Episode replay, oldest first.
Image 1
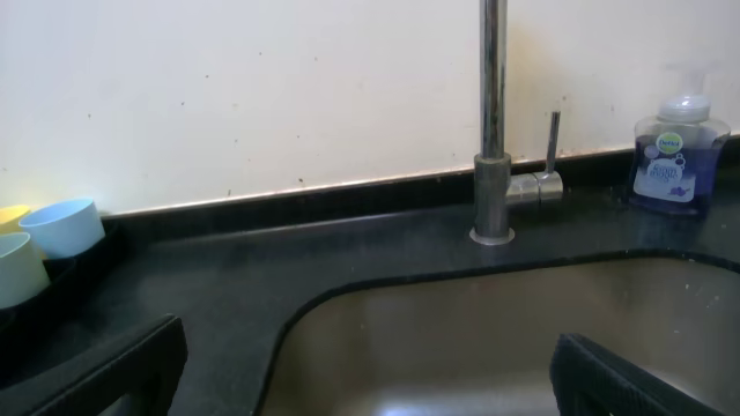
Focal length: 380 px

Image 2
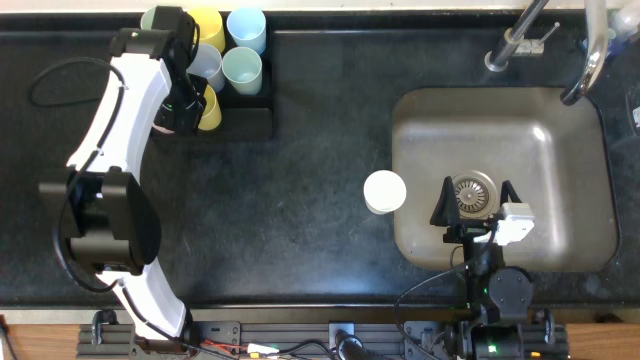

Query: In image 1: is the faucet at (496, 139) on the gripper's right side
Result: yes
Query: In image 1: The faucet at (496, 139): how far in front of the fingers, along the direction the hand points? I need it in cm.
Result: roughly 30.2 cm
